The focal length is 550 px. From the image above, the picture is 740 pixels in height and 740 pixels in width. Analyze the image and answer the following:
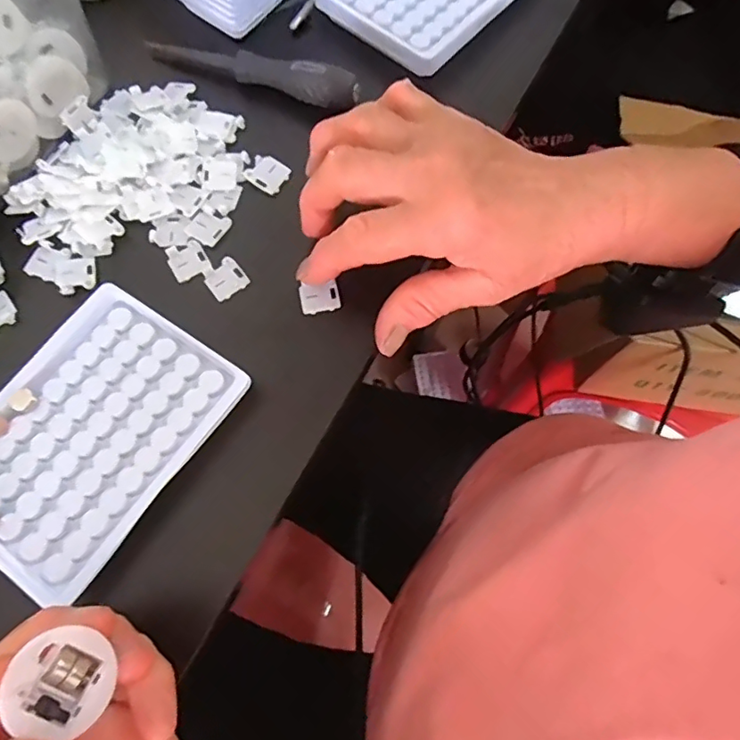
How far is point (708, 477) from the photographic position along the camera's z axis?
7.83 inches

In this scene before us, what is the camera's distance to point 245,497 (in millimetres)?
264

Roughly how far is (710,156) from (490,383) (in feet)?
2.164

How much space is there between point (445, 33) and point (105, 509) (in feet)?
1.080

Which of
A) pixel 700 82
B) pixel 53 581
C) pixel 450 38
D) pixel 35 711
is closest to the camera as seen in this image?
pixel 35 711

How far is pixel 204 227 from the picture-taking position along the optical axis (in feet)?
1.011

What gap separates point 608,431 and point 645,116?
356mm

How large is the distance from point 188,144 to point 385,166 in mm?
145

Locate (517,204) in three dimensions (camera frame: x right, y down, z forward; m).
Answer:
(0.065, -0.073, 0.240)

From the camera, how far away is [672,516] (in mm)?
198

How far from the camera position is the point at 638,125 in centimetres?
55.6

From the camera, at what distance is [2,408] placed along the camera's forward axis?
262mm

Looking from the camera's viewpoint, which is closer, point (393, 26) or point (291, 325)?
point (291, 325)

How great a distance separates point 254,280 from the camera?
29.7cm

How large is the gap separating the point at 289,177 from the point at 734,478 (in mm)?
264

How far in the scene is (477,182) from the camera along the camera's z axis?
0.236 metres

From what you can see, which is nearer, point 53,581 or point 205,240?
point 53,581

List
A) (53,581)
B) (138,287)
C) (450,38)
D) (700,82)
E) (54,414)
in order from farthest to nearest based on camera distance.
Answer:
(700,82) → (450,38) → (138,287) → (54,414) → (53,581)

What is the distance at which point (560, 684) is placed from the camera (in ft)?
0.638

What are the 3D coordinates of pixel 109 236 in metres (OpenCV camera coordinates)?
(-0.145, -0.074, 0.303)

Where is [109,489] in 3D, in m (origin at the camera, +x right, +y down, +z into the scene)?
(-0.121, 0.055, 0.252)

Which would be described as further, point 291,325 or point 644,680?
point 291,325

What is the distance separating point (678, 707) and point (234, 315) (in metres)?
0.244
